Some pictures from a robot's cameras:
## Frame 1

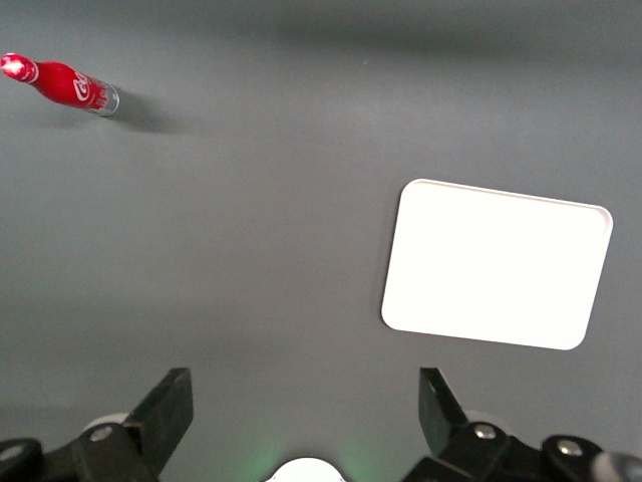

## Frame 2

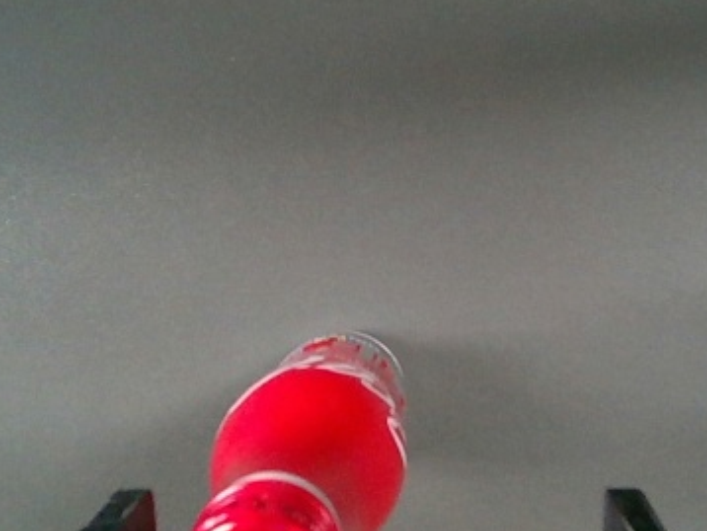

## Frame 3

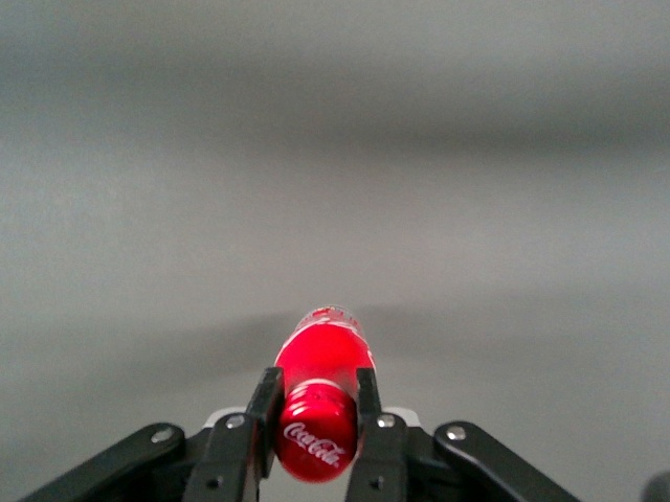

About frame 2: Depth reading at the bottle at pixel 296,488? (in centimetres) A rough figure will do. 15 cm.
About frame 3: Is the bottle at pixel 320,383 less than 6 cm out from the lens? No.
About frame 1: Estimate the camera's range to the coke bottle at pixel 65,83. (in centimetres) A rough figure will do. 49 cm.
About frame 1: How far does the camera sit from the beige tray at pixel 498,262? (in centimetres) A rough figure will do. 67 cm.
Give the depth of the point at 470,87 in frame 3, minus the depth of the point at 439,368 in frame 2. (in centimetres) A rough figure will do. 11 cm.
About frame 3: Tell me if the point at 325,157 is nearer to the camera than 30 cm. No.
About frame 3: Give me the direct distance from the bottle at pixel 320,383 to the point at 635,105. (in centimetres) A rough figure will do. 49 cm.
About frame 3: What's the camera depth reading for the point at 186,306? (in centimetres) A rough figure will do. 38 cm.
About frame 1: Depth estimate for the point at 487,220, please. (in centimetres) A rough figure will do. 65 cm.
